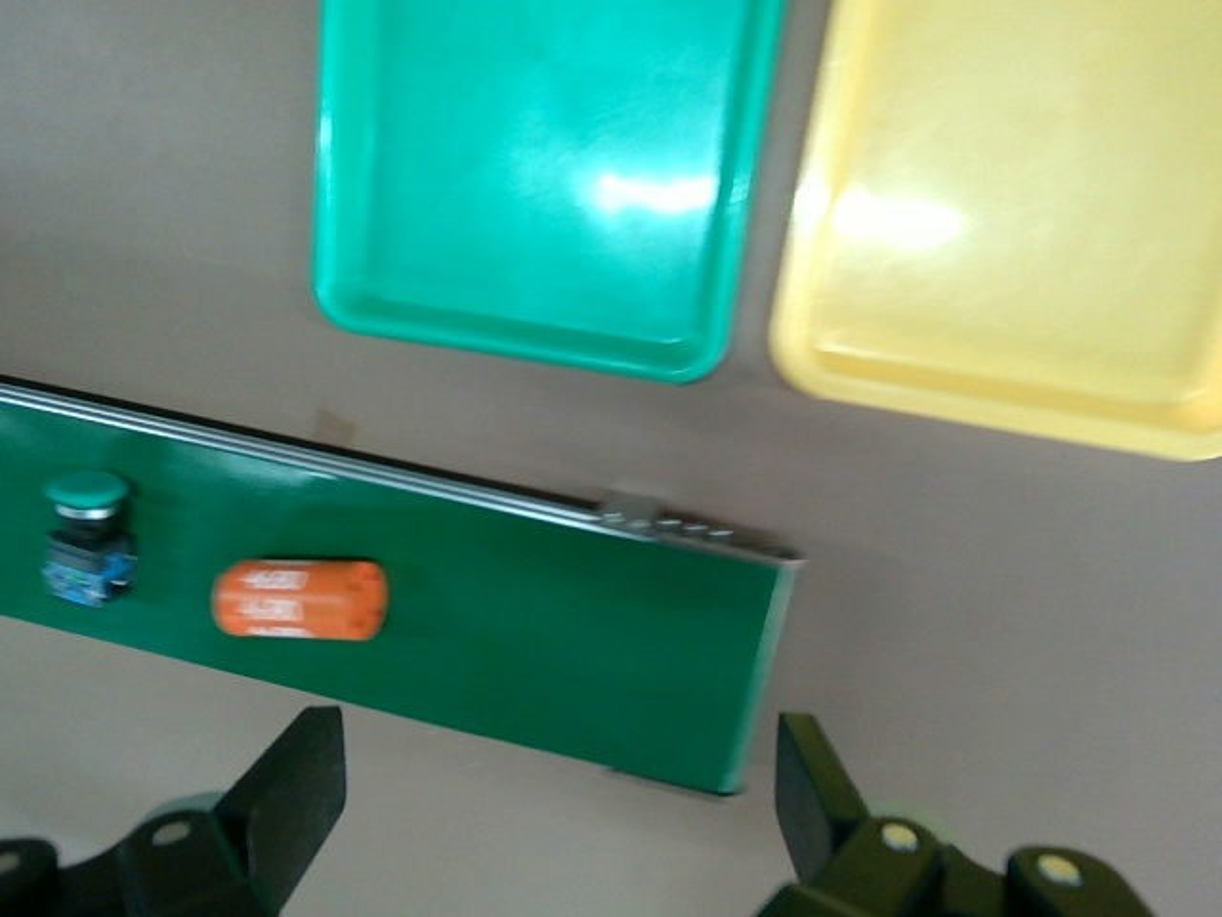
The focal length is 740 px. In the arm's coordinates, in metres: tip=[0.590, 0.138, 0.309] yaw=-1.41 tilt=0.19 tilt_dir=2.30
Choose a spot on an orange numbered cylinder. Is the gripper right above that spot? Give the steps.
Orange numbered cylinder: pixel (325, 600)
Where the gripper would land: (670, 450)
Error right in the picture ≈ -0.189 m
Error up in the picture ≈ -0.071 m
Picture right, in the arm's axes = (cos(yaw), sin(yaw)) = (cos(-1.41), sin(-1.41)) = (0.160, -0.987)
Picture up, in the arm's axes = (-sin(yaw), cos(yaw)) = (0.987, 0.160)
Move = error right · picture right + error up · picture up = -0.189 · (0.160, -0.987) + (-0.071) · (0.987, 0.160) = (-0.100, 0.175) m
New position = tip + move = (0.590, 0.138) + (-0.100, 0.175) = (0.490, 0.313) m
Length of the move = √((-0.100)² + 0.175²) = 0.202 m
Lined up (within 0.02 m)? 0.202 ≥ 0.02, so no
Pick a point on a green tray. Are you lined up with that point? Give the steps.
Green tray: pixel (537, 163)
Where the gripper would land: (670, 450)
Error right in the picture ≈ -0.077 m
Error up in the picture ≈ 0.173 m
Picture right, in the arm's axes = (cos(yaw), sin(yaw)) = (cos(-1.41), sin(-1.41)) = (0.160, -0.987)
Picture up, in the arm's axes = (-sin(yaw), cos(yaw)) = (0.987, 0.160)
Move = error right · picture right + error up · picture up = -0.077 · (0.160, -0.987) + 0.173 · (0.987, 0.160) = (0.158, 0.104) m
New position = tip + move = (0.590, 0.138) + (0.158, 0.104) = (0.748, 0.242) m
Length of the move = √(0.158² + 0.104²) = 0.189 m
Lined up (within 0.02 m)? 0.189 ≥ 0.02, so no
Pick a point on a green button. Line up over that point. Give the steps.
Green button: pixel (83, 488)
Where the gripper would land: (670, 450)
Error right in the picture ≈ -0.345 m
Error up in the picture ≈ -0.011 m
Picture right, in the arm's axes = (cos(yaw), sin(yaw)) = (cos(-1.41), sin(-1.41)) = (0.160, -0.987)
Picture up, in the arm's axes = (-sin(yaw), cos(yaw)) = (0.987, 0.160)
Move = error right · picture right + error up · picture up = -0.345 · (0.160, -0.987) + (-0.011) · (0.987, 0.160) = (-0.066, 0.339) m
New position = tip + move = (0.590, 0.138) + (-0.066, 0.339) = (0.524, 0.477) m
Length of the move = √((-0.066)² + 0.339²) = 0.345 m
Lined up to begin with (within 0.02 m)? 0.345 ≥ 0.02, so no
